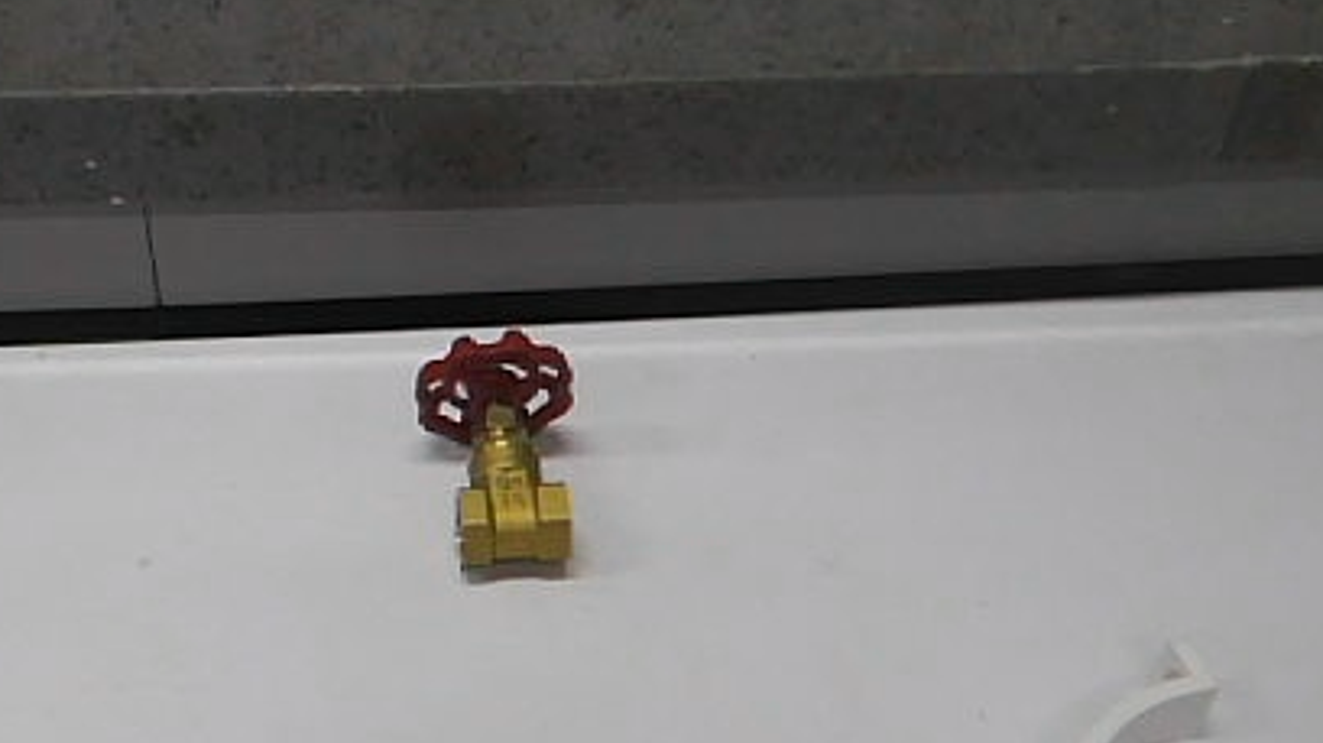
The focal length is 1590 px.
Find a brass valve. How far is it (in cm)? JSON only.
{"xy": [488, 397], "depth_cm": 51.2}
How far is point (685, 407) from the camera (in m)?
0.555
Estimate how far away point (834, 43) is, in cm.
54.2
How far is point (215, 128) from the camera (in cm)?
52.2
